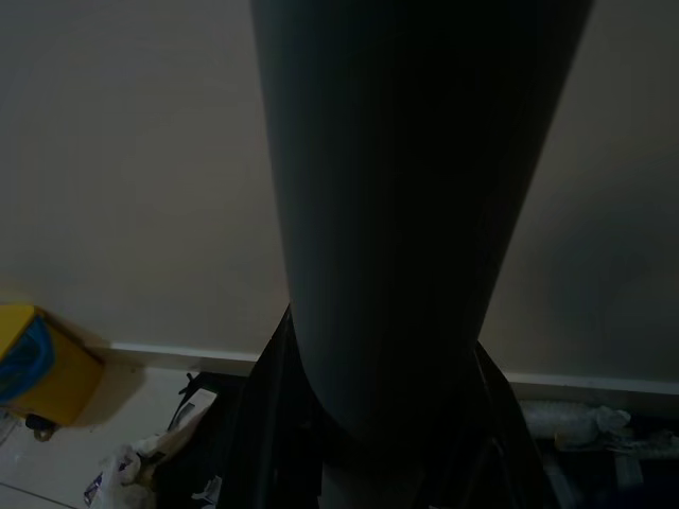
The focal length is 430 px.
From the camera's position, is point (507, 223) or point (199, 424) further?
point (199, 424)

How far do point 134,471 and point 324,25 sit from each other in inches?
21.64

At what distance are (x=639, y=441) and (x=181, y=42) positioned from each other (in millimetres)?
490

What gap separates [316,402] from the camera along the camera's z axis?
0.065 metres

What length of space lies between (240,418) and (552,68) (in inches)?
2.36

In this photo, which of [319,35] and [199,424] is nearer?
[319,35]

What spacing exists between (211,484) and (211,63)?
43.5 centimetres

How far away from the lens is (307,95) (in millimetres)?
45

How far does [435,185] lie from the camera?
0.048 metres

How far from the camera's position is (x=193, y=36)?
9.57 inches

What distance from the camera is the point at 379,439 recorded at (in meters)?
0.067

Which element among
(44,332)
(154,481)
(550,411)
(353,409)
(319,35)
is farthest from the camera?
(44,332)

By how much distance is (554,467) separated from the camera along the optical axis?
0.404m

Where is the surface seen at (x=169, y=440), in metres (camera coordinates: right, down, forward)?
(-0.212, 0.222, 0.501)

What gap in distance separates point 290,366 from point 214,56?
23.7 centimetres

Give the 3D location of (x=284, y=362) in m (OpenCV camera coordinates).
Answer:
(-0.010, 0.017, 0.068)

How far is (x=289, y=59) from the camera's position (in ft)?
0.146

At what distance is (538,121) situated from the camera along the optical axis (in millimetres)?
47

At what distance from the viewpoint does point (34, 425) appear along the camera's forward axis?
61.1 cm

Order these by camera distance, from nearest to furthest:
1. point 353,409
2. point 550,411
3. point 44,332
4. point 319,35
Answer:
point 319,35
point 353,409
point 550,411
point 44,332

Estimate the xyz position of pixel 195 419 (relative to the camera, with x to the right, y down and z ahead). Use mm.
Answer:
(-187, 204, 520)

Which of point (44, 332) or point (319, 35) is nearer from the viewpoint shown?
point (319, 35)

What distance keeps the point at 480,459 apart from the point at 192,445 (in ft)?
1.756
